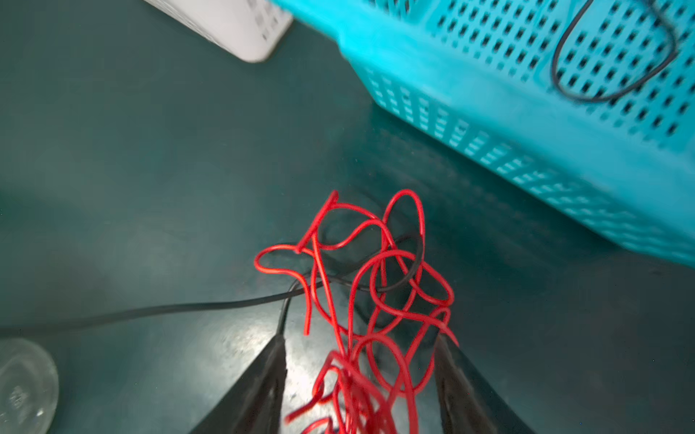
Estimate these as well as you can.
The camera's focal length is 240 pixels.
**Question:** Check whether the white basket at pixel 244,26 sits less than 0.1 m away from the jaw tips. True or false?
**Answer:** False.

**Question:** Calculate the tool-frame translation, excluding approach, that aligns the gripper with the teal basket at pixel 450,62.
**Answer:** Right 2.6 cm, then up 9.1 cm.

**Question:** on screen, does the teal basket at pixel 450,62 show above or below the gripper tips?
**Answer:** Above.

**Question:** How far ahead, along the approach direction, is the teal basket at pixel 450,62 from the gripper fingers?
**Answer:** 1.6 cm.

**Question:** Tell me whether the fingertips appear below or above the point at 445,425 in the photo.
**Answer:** Above.

